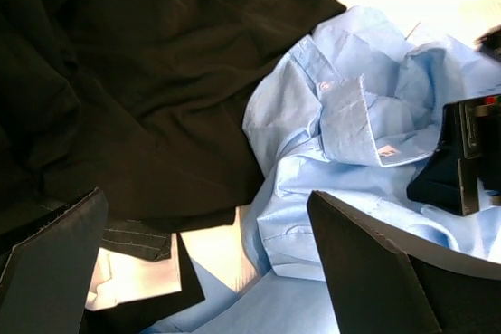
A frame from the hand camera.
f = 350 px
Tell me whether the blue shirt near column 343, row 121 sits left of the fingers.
nope

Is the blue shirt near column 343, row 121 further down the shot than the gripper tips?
Nope.

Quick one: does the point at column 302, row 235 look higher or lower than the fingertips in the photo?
In the photo, the point at column 302, row 235 appears lower than the fingertips.

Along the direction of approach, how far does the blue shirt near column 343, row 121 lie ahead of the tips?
Along the tool axis, the blue shirt near column 343, row 121 sits beyond the tool tip by 154 mm.

